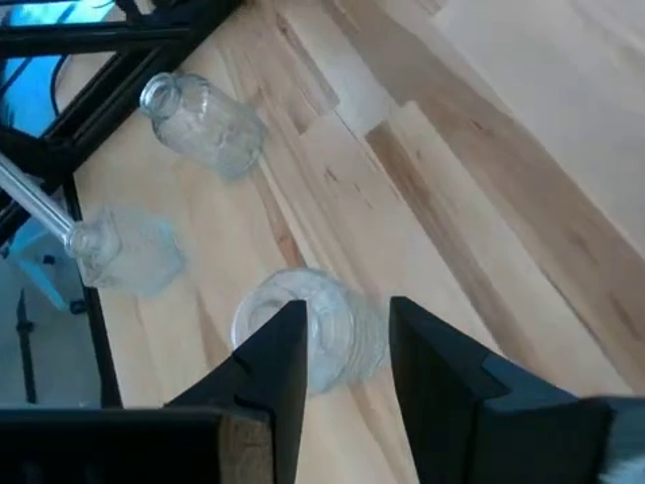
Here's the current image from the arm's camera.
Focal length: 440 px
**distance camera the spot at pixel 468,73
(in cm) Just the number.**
30.7

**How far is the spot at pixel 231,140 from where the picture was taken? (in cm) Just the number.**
35.4

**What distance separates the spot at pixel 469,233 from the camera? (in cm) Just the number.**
28.2

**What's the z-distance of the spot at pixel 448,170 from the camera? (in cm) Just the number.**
29.8

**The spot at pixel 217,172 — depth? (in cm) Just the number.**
39.6

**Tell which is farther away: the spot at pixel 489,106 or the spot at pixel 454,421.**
spot at pixel 489,106

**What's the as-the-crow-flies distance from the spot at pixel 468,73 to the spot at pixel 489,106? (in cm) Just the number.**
3.2

